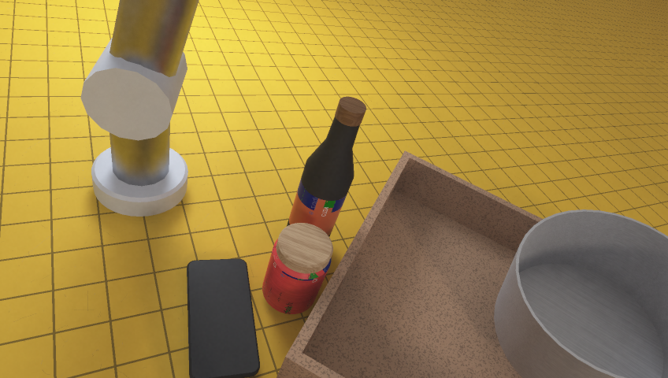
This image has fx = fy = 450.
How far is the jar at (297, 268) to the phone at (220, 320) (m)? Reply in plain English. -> 0.111 metres or so.
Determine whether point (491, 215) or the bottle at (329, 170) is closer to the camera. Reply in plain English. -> That would be the bottle at (329, 170).
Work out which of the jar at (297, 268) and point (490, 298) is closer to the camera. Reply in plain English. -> The jar at (297, 268) is in front.
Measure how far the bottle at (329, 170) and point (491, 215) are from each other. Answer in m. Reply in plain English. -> I get 0.327 metres.
